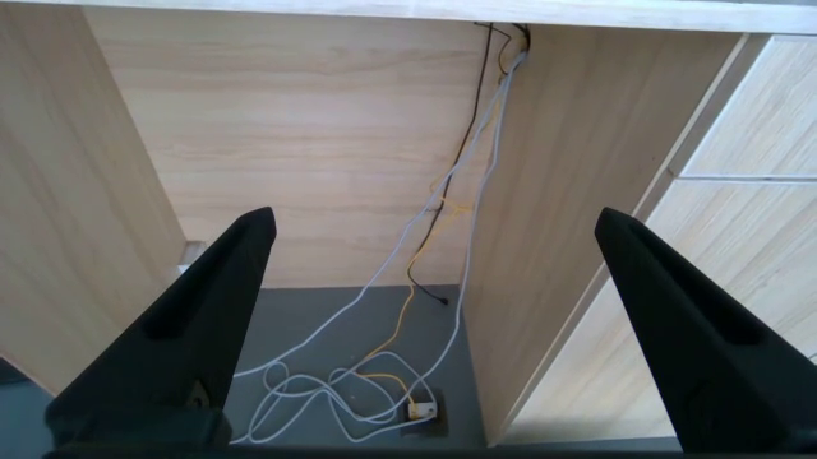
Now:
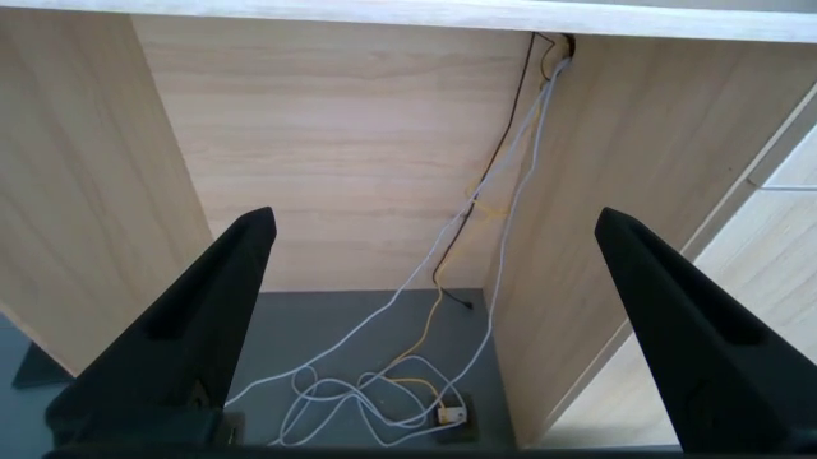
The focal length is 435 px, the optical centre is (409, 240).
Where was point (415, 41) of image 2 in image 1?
[373, 36]
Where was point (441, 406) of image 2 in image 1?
[410, 401]
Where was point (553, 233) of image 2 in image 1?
[514, 228]
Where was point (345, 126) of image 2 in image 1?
[308, 122]
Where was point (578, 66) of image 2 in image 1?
[532, 60]
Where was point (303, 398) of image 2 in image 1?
[273, 394]
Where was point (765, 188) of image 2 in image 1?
[681, 177]
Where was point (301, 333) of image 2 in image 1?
[275, 329]
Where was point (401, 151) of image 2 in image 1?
[366, 146]
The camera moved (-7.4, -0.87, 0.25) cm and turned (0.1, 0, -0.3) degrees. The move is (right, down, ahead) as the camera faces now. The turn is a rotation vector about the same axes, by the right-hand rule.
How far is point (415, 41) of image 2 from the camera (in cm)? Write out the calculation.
In image 1: (373, 36)
Lens distortion: small
With the camera's turn undone = (373, 36) rotated by (-0.1, 0, 0.3) degrees = (374, 37)
Disparity in x = 374 - 415 = -41 px
Pixels from centre = 374 - 409 = -35 px
Depth = (focal length · move right - pixels from centre · move ahead) / disparity = (435 · (-7.4) - (-35) · 0.25) / (-41) = (-3219 - (-8.75)) / (-41) = -3210.25 / (-41) = 78.3 cm
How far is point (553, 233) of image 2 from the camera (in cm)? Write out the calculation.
In image 1: (514, 228)
Lens distortion: small
With the camera's turn undone = (514, 228) rotated by (-0.1, 0, 0.3) degrees = (514, 229)
Disparity in x = 514 - 553 = -39 px
Pixels from centre = 514 - 409 = 105 px
Depth = (focal length · move right - pixels from centre · move ahead) / disparity = (435 · (-7.4) - 105 · 0.25) / (-39) = (-3219 - 26.25) / (-39) = -3245.25 / (-39) = 83.2 cm
